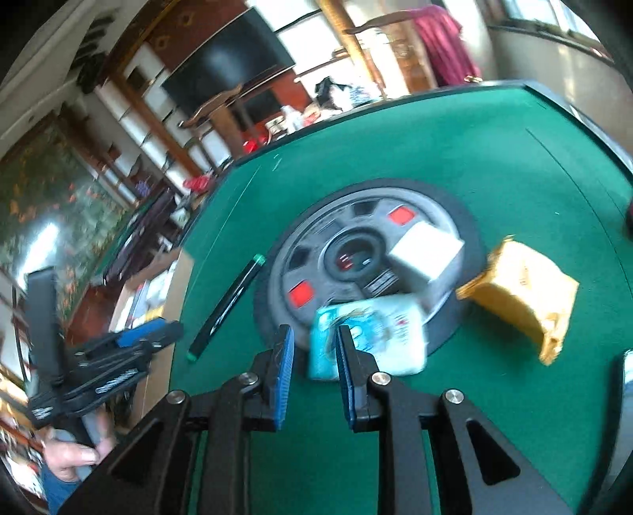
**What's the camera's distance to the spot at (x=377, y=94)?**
56.3 inches.

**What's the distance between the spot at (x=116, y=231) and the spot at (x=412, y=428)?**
Looks like 138.7 inches.

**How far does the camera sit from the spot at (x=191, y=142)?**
It's 90.8 inches away.

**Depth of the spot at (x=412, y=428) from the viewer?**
It's roughly 2.0 inches from the lens.

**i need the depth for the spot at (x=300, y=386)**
I'd say 6.9 inches.

